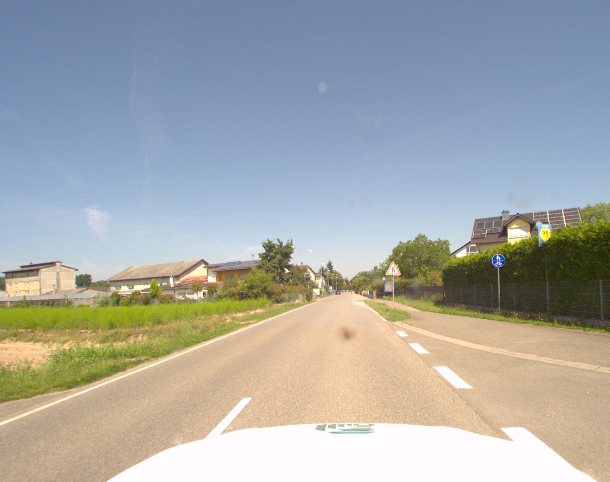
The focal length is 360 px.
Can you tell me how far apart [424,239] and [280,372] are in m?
53.4

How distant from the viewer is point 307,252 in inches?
2139

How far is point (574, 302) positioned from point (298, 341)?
9.33 meters

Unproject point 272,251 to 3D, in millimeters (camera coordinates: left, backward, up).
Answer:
(4838, -57594, -1772)

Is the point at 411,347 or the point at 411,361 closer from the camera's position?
the point at 411,361

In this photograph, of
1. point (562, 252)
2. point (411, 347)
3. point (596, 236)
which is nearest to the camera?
point (411, 347)

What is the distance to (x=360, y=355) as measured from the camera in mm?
7991

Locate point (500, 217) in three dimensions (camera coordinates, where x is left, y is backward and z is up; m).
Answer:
(-27.48, -48.89, 3.27)

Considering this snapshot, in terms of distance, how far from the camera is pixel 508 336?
9708 mm

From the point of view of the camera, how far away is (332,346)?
9260mm

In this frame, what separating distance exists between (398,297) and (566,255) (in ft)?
109

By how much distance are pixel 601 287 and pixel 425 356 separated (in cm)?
708

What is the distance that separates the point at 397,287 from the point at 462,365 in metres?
40.7

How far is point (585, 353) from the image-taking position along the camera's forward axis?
7.01 m

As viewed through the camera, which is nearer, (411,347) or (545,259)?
(411,347)

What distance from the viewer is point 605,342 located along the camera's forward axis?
8064mm

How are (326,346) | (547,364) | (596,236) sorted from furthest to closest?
(596,236)
(326,346)
(547,364)

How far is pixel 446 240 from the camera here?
56593 mm

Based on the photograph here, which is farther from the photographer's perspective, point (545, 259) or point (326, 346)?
point (545, 259)

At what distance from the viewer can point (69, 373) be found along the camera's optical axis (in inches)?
290

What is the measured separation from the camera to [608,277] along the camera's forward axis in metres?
9.95

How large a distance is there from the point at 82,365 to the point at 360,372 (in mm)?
6044

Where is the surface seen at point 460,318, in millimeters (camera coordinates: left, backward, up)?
(-7349, -16102, -3583)
